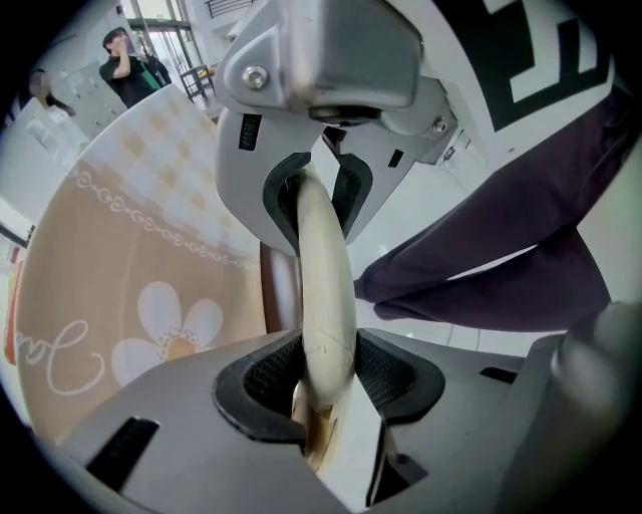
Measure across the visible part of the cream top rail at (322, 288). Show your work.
Actual size ≈ 2.9 cm
Edge pixels: (303, 290), (353, 287)
Size in pixels = √((353 - 303)² + (290 - 287)²) = 50 px
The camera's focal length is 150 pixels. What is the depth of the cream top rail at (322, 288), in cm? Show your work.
Depth = focal length × actual size / size in pixels = 150 × 2.9 / 50 = 8.7 cm
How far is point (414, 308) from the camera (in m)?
0.503
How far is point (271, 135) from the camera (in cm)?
4.9
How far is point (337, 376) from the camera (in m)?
0.068
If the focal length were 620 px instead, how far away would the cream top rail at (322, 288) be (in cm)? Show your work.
Depth = focal length × actual size / size in pixels = 620 × 2.9 / 50 = 36.0 cm
